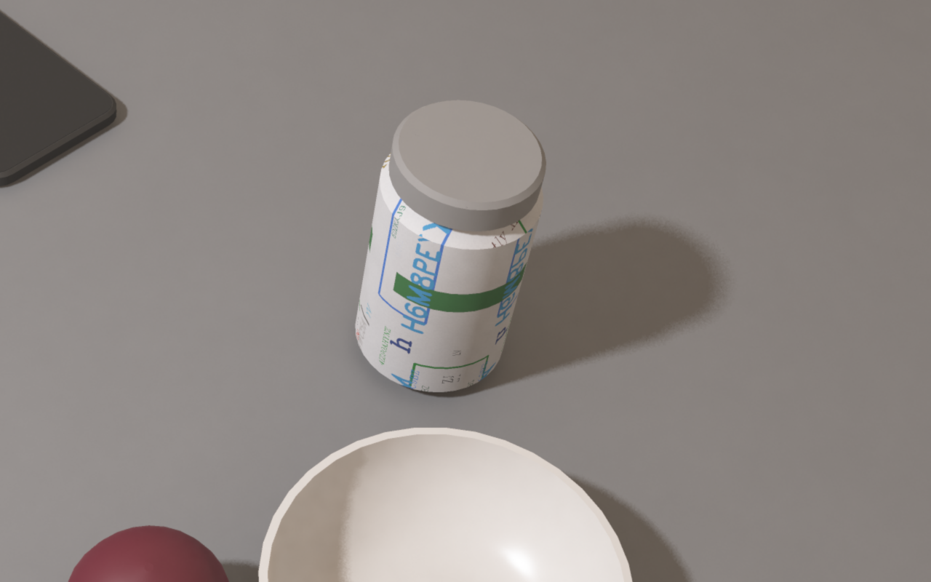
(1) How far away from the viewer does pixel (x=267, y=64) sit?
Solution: 75.9 cm
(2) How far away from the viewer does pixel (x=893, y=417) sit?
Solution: 67.6 cm
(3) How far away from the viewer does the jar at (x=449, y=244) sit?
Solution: 57.4 cm
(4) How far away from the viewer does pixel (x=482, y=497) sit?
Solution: 59.3 cm
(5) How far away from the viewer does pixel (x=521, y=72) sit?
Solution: 78.5 cm
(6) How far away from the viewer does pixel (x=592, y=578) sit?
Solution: 57.1 cm
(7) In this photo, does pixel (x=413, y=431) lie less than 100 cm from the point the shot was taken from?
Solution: Yes
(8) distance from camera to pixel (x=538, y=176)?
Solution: 57.7 cm
